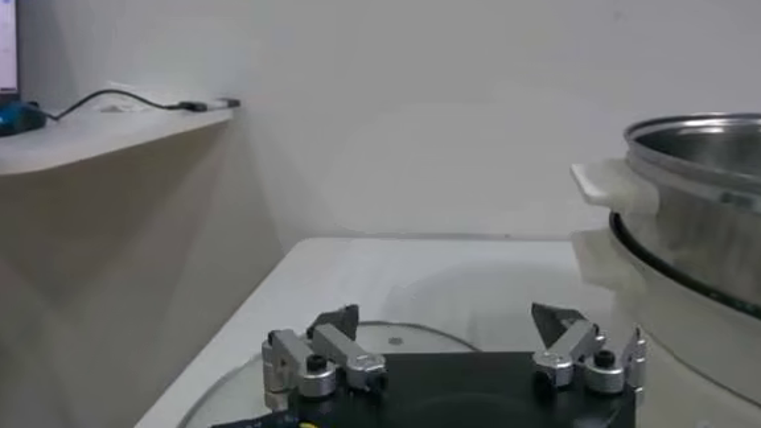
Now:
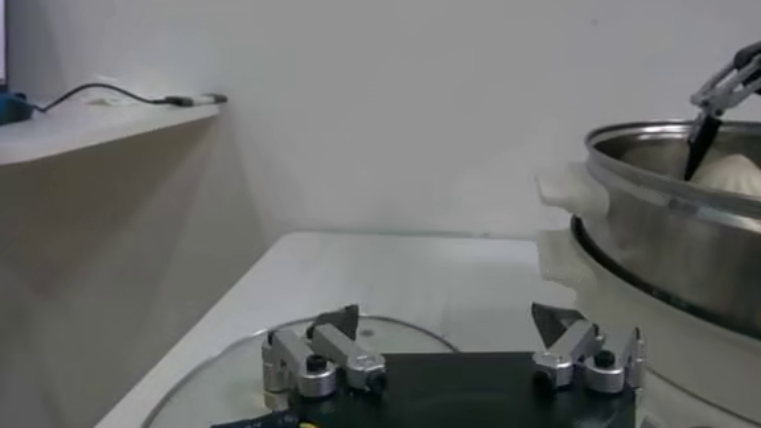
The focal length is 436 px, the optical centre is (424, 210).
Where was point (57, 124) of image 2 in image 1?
[69, 133]
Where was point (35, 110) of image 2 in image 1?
[48, 118]
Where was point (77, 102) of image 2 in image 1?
[89, 109]
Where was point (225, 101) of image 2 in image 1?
[238, 105]
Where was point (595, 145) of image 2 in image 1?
[636, 139]
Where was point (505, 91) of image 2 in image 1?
[525, 88]
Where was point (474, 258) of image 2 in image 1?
[497, 260]
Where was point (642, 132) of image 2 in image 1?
[685, 126]
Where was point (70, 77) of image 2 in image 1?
[82, 84]
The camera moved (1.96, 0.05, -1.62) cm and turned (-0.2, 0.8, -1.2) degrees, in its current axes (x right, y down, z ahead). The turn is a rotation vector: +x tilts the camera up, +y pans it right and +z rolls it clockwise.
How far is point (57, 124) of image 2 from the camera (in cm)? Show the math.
Same point in image 1: (69, 133)
Lens distortion: small
Corrected for the turn = (69, 133) rotated by (0.2, -0.8, 1.2) degrees = (60, 123)
Shift in x = 60 - 57 = 3 px, too small to triangulate
Estimated depth ≈ 48.2 cm
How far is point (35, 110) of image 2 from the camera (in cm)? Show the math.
Same point in image 1: (48, 118)
Lens distortion: small
Corrected for the turn = (48, 118) rotated by (0.2, -0.8, 1.2) degrees = (39, 107)
Shift in x = 39 - 35 = 4 px, too small to triangulate
Estimated depth ≈ 55.1 cm
